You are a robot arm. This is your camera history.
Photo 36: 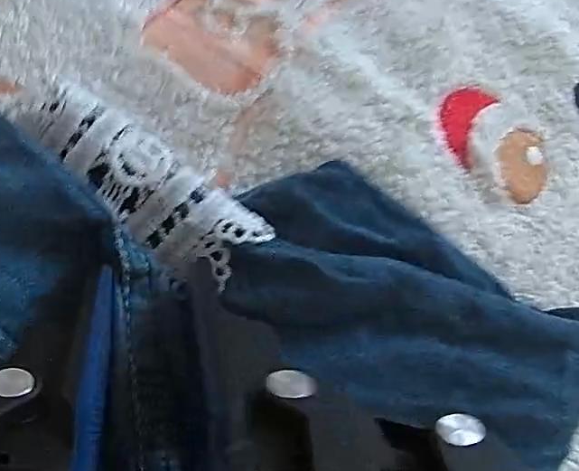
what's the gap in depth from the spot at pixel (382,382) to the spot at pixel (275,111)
4.9 cm.
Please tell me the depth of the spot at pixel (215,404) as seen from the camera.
8.1 cm.
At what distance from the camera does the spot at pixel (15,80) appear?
15.7 cm.
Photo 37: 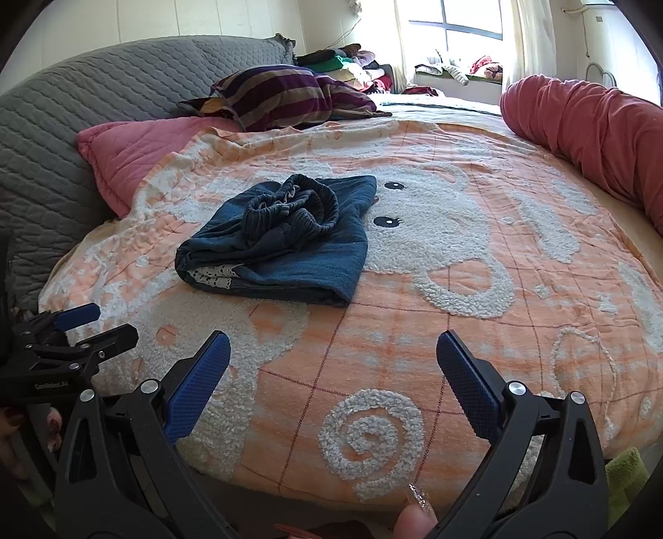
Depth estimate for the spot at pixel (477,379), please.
7.1 cm.
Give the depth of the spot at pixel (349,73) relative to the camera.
149.4 cm.
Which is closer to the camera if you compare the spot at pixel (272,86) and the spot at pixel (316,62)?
The spot at pixel (272,86).
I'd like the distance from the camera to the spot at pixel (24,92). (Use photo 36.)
15.6 cm.
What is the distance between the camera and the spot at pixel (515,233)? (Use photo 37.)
25.8 cm.
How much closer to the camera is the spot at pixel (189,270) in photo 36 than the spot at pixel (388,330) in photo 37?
5.8 cm.
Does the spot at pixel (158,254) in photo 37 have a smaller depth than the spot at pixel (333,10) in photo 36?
Nope.
